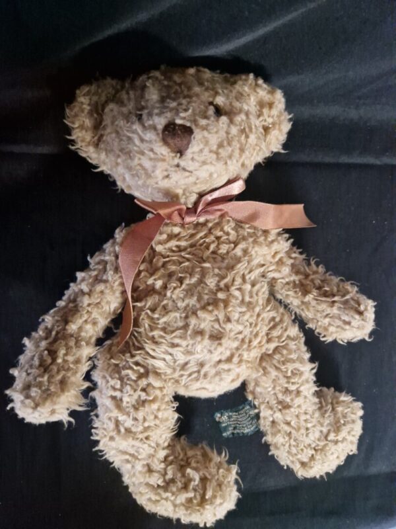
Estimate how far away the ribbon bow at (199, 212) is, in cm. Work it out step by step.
Endpoints: (118, 340), (312, 222)
Physical size ≈ 22.4 cm
Size in the image = sqrt((312 - 118)^2 + (340 - 222)^2) = 227 px
Focal length ≈ 350 px
Distance from the camera = focal length * physical size / size in the image = 350 * 22.4 / 227 = 34.5 cm
